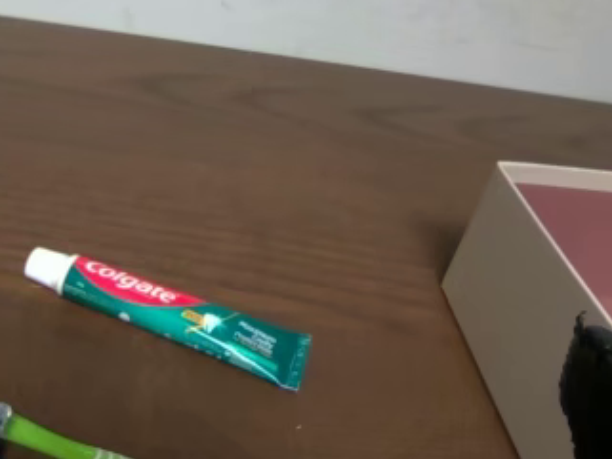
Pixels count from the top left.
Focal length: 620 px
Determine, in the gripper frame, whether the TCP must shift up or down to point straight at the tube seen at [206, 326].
down
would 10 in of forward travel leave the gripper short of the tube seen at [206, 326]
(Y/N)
N
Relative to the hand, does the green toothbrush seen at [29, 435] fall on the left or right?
left
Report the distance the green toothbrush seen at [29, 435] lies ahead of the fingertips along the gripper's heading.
3.8 in
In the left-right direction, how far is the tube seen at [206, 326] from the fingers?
left: 0.9 in
